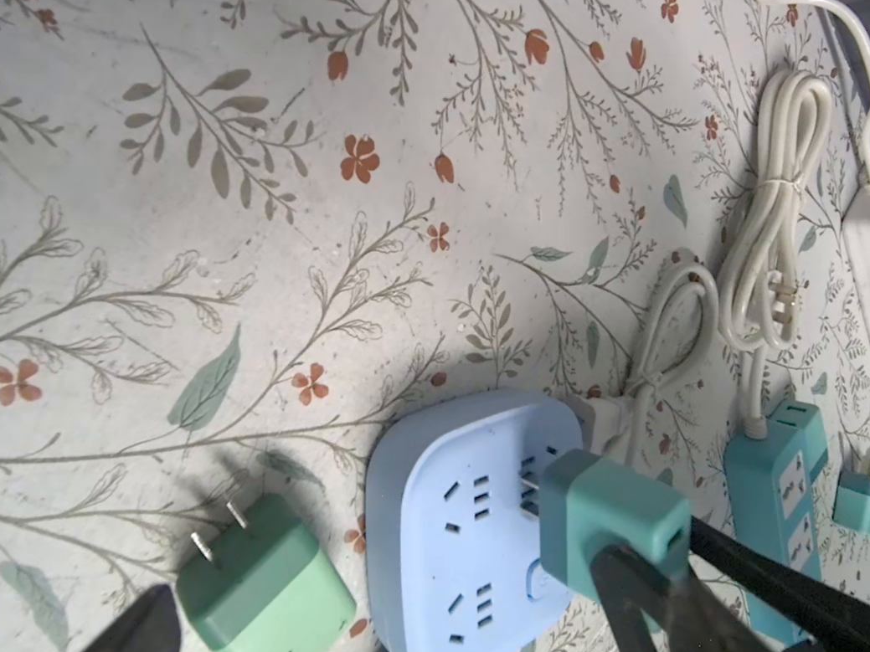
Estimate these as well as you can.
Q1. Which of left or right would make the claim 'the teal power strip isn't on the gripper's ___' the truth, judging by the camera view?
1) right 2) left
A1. 2)

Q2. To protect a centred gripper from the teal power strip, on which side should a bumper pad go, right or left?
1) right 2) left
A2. 1)

